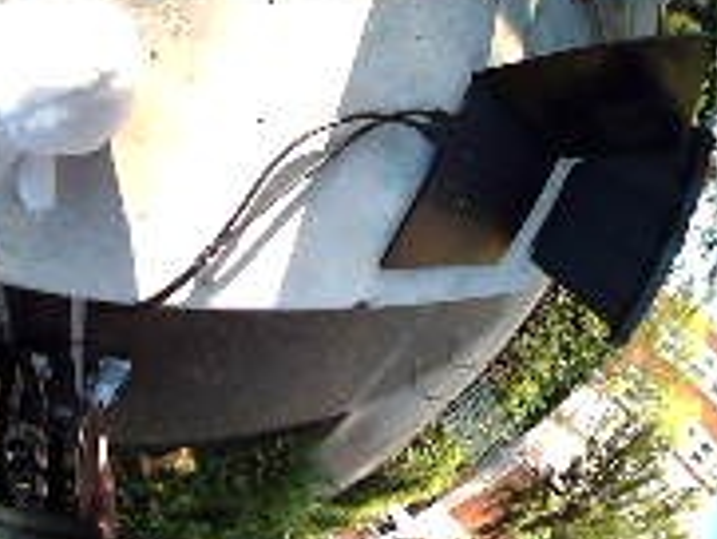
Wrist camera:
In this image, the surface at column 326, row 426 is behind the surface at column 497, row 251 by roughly 164.8 centimetres.
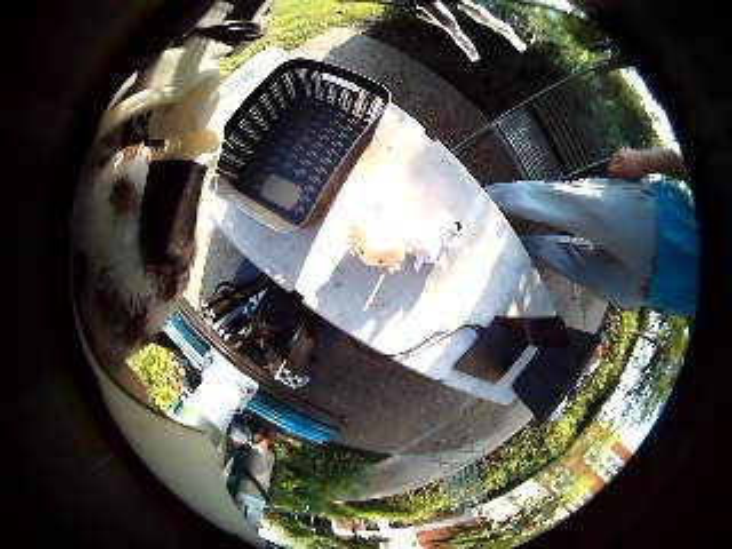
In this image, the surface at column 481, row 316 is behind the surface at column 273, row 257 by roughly 10.9 centimetres.
